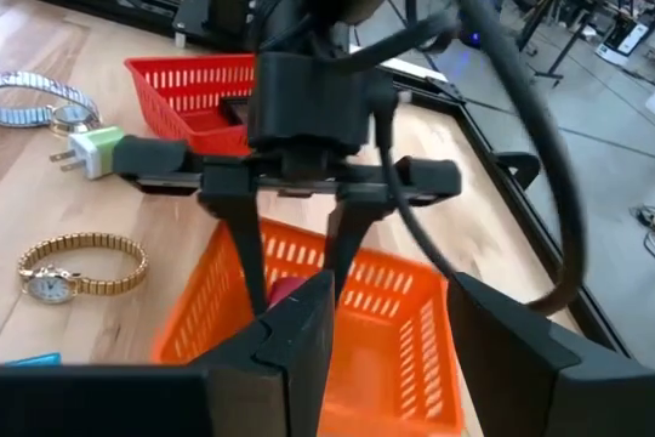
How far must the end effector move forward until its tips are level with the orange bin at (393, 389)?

10.9 cm

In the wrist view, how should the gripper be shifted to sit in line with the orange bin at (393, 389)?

1.5 cm right and 14.0 cm down

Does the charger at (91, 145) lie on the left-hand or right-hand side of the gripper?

left

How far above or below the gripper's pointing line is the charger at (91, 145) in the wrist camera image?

0.7 cm up

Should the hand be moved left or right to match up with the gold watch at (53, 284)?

left

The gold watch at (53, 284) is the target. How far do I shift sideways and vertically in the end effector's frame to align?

18.5 cm left and 5.8 cm down

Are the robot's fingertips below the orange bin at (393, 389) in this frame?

no

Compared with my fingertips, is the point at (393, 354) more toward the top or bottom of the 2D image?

bottom

